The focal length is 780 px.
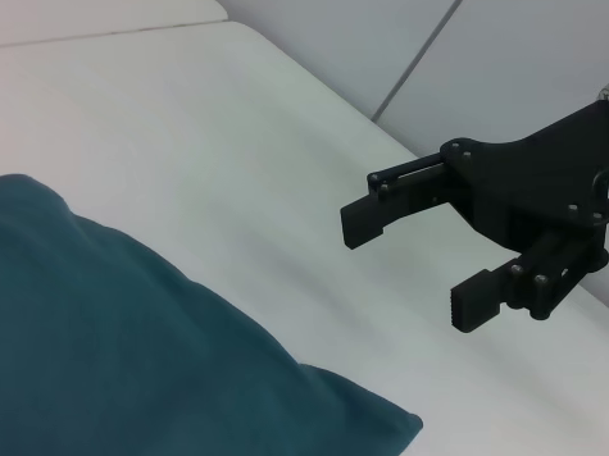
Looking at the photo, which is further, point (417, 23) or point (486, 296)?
point (417, 23)

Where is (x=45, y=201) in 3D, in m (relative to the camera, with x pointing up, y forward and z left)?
(0.014, 0.417, 0.137)

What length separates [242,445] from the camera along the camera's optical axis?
14.15 inches

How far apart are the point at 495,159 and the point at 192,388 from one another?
17.6 centimetres

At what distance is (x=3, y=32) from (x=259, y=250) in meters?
0.231

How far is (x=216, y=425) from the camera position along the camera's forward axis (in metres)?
0.361

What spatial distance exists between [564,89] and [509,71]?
54 millimetres

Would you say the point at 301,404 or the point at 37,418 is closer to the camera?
the point at 37,418

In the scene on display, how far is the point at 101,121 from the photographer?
51.8 centimetres

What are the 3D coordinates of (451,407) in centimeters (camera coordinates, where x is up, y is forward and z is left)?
(-11.1, 48.4, -9.1)

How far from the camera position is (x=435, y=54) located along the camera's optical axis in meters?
0.774

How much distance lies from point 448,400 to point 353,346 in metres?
0.070

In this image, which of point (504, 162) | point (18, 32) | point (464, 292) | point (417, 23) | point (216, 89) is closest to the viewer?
point (464, 292)

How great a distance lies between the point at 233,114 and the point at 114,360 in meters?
0.316

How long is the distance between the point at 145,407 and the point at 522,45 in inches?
21.26

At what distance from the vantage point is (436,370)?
0.507 meters

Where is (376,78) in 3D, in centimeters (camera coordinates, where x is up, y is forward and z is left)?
(15.5, 80.5, -7.4)

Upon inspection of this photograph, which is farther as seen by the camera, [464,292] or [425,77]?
[425,77]

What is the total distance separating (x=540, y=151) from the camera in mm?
346

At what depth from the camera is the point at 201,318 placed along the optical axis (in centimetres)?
40.8

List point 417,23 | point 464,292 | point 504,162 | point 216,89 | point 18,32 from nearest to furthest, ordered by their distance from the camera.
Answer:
point 464,292 < point 504,162 < point 18,32 < point 216,89 < point 417,23

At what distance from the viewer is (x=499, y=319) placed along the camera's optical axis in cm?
61.4

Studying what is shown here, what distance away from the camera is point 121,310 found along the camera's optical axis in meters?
0.386
